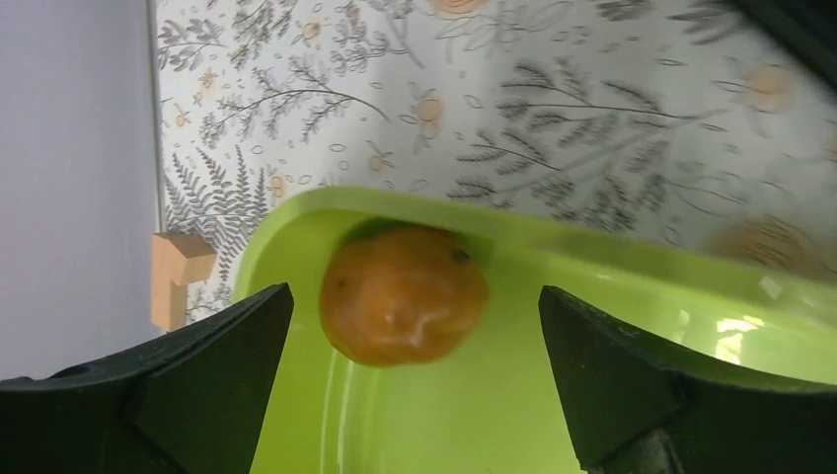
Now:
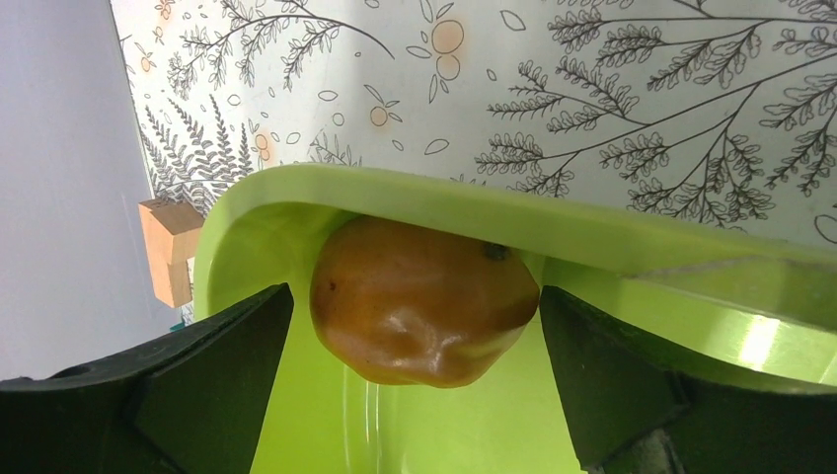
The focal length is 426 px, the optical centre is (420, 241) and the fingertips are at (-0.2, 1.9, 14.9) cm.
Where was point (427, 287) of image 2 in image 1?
[413, 282]
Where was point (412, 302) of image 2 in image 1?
[402, 294]
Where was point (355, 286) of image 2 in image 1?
[359, 283]
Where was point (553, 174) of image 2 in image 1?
[502, 204]
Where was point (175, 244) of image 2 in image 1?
[186, 267]
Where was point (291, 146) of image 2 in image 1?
[302, 186]
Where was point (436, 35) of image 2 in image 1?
[421, 108]
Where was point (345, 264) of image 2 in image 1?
[352, 266]
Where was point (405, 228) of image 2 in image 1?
[400, 238]
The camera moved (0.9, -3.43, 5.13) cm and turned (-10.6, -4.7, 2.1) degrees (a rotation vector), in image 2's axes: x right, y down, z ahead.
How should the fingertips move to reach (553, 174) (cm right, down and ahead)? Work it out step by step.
Match in image 1: (502, 204)
Lens distortion: small
With the camera's turn undone = (502, 204) rotated by (10.6, 4.7, -2.1) degrees = (540, 117)
Shift in y = 117 - 174 = -57 px
Pixels from centre = 117 - 241 = -124 px
Depth = (focal length · move down - pixels from centre · move ahead) / shift = (426 · (-3.43) - (-124) · 5.13) / (-57) = (-1461.18 - (-636.12)) / (-57) = -825.06 / (-57) = 14.5 cm
Right of the camera = (x - centre x) · depth / focal length = (553 - 420) · 14.5 / 426 = 4.5 cm
Down from the camera = (y - centre y) · depth / focal length = (174 - 241) · 14.5 / 426 = -2.3 cm
Offset = (right, down, depth) - fingertips = (4.5, -2.3, 14.5) - (-0.2, 1.9, 14.9) = (4.7, -4.2, -0.4) cm
Between the fingers? no
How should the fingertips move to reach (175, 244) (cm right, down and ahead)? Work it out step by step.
Match in image 1: (186, 267)
Lens distortion: small
With the camera's turn undone = (186, 267) rotated by (10.6, 4.7, -2.1) degrees = (228, 196)
Shift in x = 228 - 175 = 53 px
Pixels from centre = 228 - 420 = -192 px
Depth = (focal length · move right - pixels from centre · move ahead) / shift = (426 · 0.9 - (-192) · 5.13) / 53 = (383.4 - (-984.96)) / 53 = 1368.36 / 53 = 25.8 cm
Right of the camera ≈ -15.0 cm
Down from the camera ≈ 0.2 cm
Offset = (right, down, depth) - fingertips = (-15.0, 0.2, 25.8) - (-0.2, 1.9, 14.9) = (-14.8, -1.7, 10.9) cm
Between the fingers? no
